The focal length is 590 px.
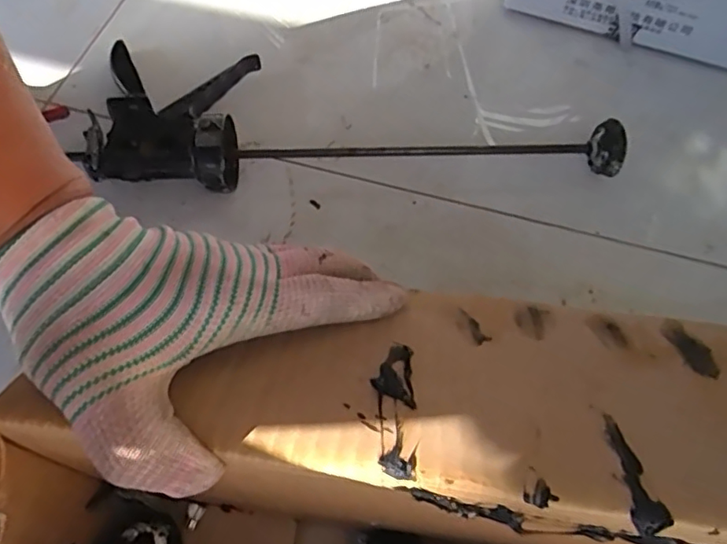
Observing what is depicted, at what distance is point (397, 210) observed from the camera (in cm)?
50.6

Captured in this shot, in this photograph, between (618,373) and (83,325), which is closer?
(83,325)

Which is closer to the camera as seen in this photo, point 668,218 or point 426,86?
point 668,218

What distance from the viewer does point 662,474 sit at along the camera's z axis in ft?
0.74

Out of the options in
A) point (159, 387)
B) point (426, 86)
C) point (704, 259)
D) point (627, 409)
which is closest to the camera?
point (159, 387)

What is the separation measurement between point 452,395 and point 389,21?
0.50m

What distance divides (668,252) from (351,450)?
1.273 ft

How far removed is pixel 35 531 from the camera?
27.6 cm

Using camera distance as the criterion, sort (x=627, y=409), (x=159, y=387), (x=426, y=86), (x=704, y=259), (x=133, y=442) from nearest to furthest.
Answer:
(x=133, y=442) < (x=159, y=387) < (x=627, y=409) < (x=704, y=259) < (x=426, y=86)

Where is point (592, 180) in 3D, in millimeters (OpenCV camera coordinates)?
(207, -83, 530)

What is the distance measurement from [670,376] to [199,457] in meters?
0.21

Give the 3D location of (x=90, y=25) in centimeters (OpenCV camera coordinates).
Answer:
(-29.2, -26.4, 62.6)

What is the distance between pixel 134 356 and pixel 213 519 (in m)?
0.20

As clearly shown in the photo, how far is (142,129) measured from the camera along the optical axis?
498 mm

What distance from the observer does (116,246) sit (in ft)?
0.81

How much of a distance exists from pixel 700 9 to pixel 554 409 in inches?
19.67

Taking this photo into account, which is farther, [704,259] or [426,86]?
[426,86]

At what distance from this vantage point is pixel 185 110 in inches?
20.16

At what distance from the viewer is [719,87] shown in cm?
61.1

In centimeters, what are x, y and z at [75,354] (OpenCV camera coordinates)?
(-10.3, 3.0, 21.1)

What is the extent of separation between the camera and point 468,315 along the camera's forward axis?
0.974 feet

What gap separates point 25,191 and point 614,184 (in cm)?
46.9

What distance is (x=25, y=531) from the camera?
0.27 meters
